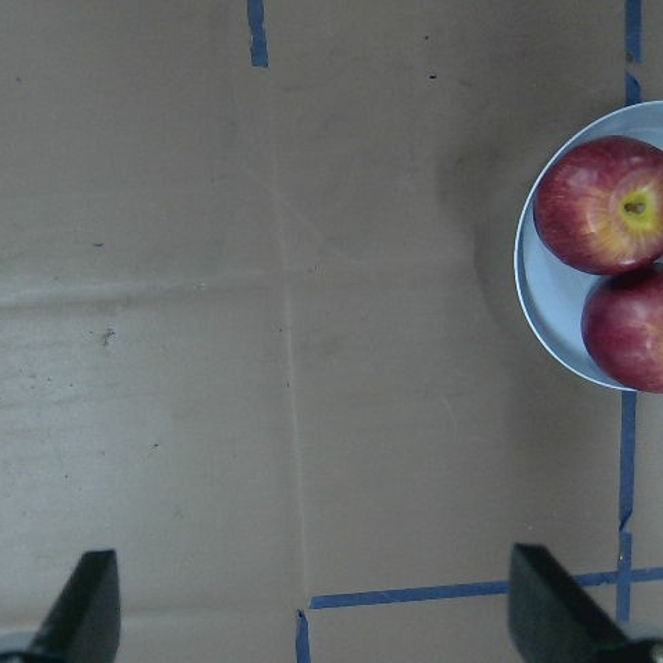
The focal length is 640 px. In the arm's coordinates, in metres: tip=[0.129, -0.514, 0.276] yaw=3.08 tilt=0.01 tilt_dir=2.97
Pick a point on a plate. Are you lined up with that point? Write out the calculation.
Plate: pixel (543, 299)
Going straight down, the gripper lands at: (277, 375)
Gap right in the picture ≈ 0.175 m
Gap up in the picture ≈ 0.050 m
Picture right, in the arm's axes = (cos(yaw), sin(yaw)) = (cos(3.08), sin(3.08)) = (-0.998, 0.062)
Picture up, in the arm's axes = (-sin(yaw), cos(yaw)) = (-0.062, -0.998)
Move = gap right × picture right + gap up × picture up = 0.175 × (-0.998, 0.062) + 0.050 × (-0.062, -0.998) = (-0.178, -0.039) m
Target = tip + move = (0.129, -0.514) + (-0.178, -0.039) = (-0.049, -0.553) m
Length of the move = √((-0.178)² + (-0.039)²) = 0.182 m
Lined up (within 0.02 m)? 0.182 ≥ 0.02, so no
